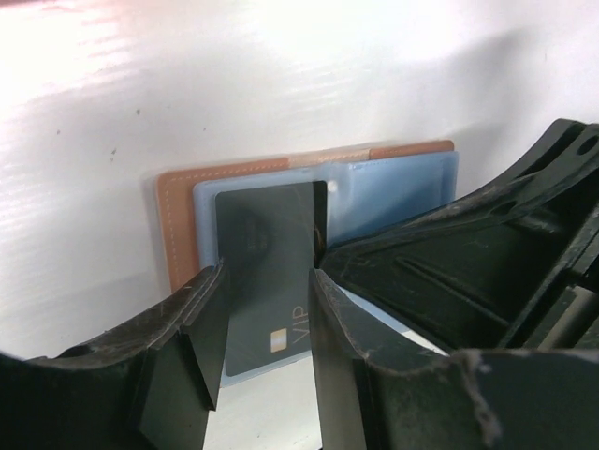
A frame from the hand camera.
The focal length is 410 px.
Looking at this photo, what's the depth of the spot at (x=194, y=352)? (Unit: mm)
Somewhere near 92 millimeters.
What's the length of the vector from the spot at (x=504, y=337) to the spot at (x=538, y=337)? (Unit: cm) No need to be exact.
Roughly 1 centimeter.
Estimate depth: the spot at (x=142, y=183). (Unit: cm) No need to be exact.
Roughly 15 centimeters.
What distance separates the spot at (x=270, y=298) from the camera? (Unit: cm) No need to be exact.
About 19 centimeters from the camera.
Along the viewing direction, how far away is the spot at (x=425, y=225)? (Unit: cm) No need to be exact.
Its depth is about 17 centimeters.
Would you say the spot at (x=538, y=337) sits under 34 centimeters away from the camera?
yes
